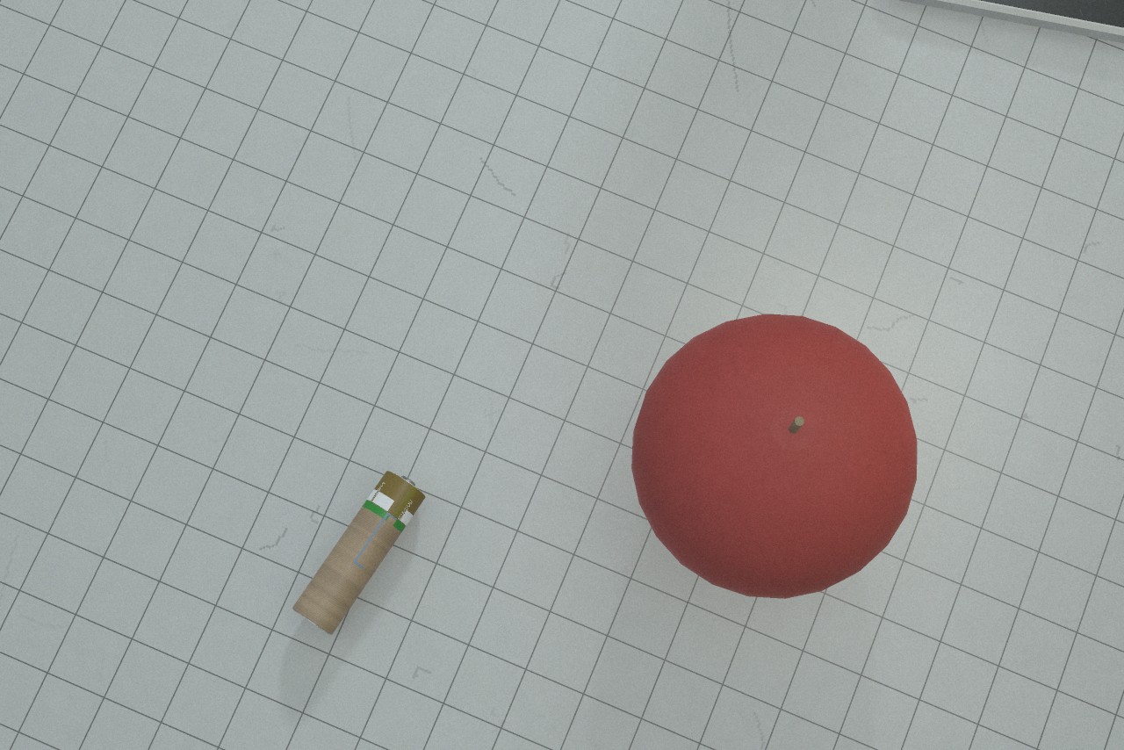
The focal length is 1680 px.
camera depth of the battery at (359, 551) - 19.5 inches
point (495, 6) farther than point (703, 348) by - 3.4 inches
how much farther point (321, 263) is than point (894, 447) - 3.0 inches
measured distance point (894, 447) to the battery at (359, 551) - 6.3 inches
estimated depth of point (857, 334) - 20.8 inches
